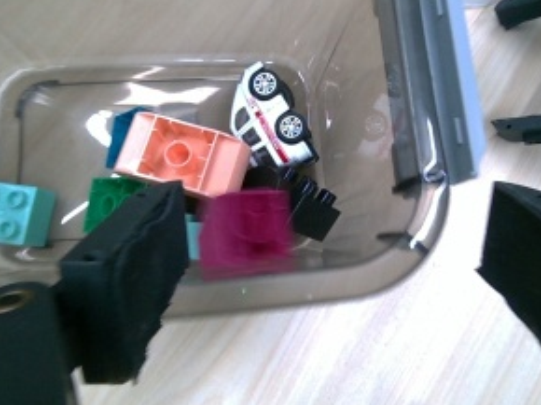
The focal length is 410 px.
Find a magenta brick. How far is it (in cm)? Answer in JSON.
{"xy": [245, 232], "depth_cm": 19.6}
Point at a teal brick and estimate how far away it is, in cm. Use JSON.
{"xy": [12, 213], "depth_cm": 21.5}
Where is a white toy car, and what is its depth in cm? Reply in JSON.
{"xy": [273, 124], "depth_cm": 21.8}
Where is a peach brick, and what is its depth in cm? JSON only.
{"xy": [180, 152], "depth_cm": 19.6}
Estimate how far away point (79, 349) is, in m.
0.068
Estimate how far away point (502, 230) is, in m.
0.090
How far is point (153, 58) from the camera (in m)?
0.264
